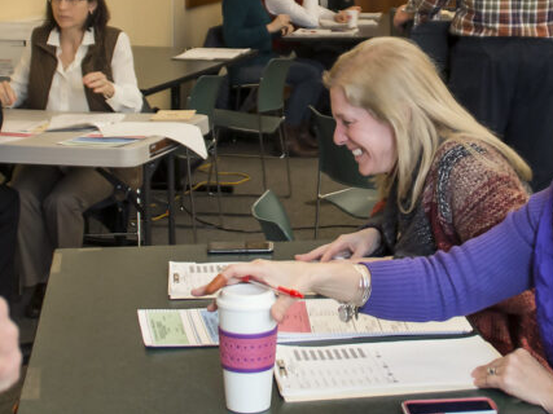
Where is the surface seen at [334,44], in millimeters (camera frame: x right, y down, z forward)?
(372, -1038, 8072)

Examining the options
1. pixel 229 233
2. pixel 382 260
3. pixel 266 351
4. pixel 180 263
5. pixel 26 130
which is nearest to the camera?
pixel 266 351

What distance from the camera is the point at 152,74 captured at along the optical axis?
6164 millimetres

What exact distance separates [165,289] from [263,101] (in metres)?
4.37

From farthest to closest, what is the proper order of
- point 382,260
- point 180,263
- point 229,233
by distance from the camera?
point 229,233 → point 180,263 → point 382,260

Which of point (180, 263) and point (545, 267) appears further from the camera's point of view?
point (180, 263)

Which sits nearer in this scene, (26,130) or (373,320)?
(373,320)

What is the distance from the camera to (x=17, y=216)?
14.9 ft

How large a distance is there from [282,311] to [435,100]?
1.08 m

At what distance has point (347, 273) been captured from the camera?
2.10 m

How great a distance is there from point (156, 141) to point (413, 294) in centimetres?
237

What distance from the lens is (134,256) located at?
275 cm

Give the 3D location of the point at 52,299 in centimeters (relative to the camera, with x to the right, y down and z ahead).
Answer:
(-41, 17, 241)

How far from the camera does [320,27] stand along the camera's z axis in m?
8.27

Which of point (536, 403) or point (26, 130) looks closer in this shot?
point (536, 403)

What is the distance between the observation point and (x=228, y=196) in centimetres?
692

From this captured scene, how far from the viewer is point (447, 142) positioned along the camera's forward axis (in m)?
2.67

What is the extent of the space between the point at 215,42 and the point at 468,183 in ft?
18.2

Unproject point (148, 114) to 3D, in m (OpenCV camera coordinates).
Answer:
(-0.49, -0.36, 4.93)

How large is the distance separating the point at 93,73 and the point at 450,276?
3.20 metres

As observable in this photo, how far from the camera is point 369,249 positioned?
2.82 m

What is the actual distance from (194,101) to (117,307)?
351 cm

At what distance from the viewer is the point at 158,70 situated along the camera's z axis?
6.34 metres
